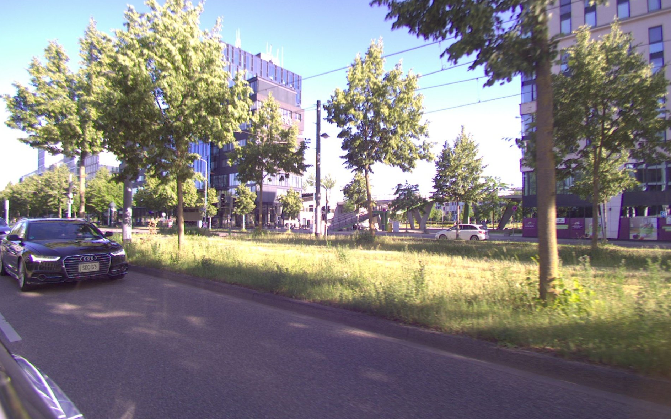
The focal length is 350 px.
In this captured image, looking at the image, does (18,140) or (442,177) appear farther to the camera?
(442,177)

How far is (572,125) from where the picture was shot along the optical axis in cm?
1303

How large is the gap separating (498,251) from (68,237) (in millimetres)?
14031

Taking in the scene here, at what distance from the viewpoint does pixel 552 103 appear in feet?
14.4

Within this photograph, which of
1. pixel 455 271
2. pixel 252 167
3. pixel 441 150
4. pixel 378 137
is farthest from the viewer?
pixel 441 150

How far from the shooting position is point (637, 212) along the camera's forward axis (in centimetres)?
3185

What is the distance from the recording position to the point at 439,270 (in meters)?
9.26

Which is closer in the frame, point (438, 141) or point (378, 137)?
point (438, 141)

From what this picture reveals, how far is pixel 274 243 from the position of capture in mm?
18893

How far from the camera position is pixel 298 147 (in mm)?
24165

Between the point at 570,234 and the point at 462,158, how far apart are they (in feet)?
52.4

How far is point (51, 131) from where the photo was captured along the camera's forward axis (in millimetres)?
14776

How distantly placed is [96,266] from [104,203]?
79456 mm

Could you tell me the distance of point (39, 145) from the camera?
656 inches

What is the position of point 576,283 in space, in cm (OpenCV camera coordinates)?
(495, 147, 738)

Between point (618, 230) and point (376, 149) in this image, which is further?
point (618, 230)

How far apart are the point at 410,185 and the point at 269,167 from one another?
30584 millimetres

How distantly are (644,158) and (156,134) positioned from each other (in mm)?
38650

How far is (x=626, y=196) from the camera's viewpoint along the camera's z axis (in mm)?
32424

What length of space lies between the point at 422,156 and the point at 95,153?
669 inches

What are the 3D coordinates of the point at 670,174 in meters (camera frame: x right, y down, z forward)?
(28.27, -2.91, 30.55)

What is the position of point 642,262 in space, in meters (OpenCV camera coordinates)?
(8.97, 1.51, 10.57)

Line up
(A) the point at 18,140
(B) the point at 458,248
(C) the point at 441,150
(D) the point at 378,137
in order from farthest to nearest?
(C) the point at 441,150 → (D) the point at 378,137 → (A) the point at 18,140 → (B) the point at 458,248
